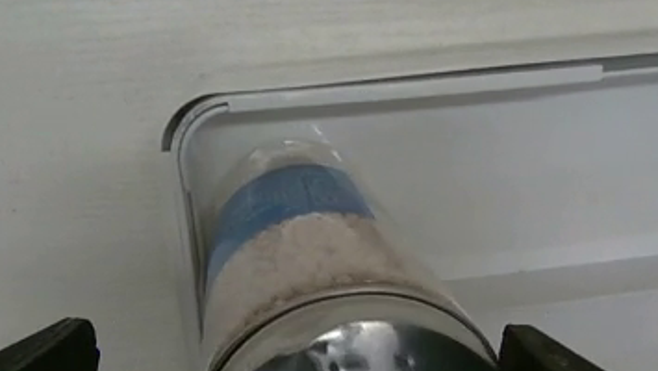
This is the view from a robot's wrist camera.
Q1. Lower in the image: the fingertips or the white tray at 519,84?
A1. The fingertips

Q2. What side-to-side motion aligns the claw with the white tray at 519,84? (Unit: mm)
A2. Right by 65 millimetres

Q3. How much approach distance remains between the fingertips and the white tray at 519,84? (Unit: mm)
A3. 99 millimetres

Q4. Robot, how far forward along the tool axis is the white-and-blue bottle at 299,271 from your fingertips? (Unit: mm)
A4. 8 millimetres

